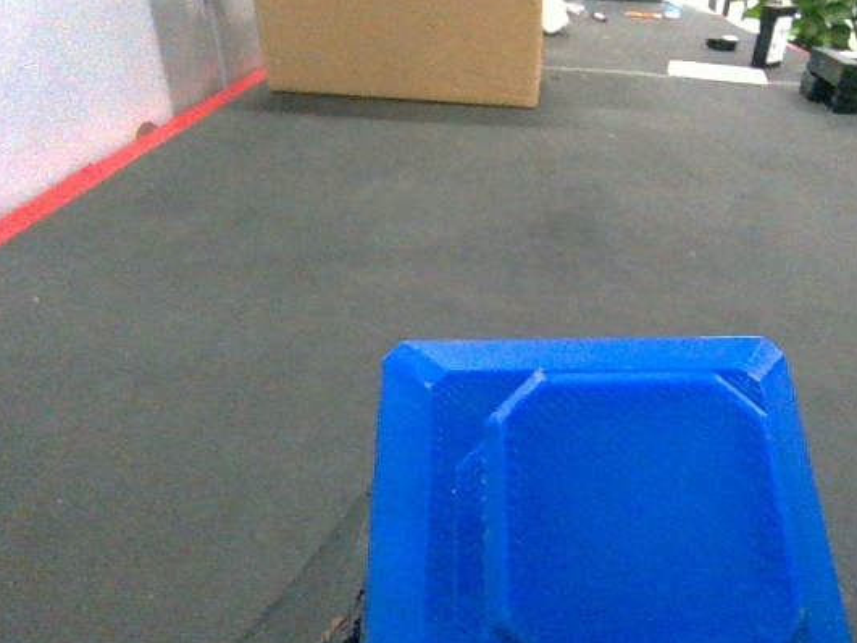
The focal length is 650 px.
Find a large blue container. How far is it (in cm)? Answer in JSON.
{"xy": [601, 540], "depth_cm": 6.3}
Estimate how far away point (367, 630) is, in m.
0.061
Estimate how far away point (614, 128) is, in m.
1.033
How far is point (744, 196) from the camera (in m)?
0.806
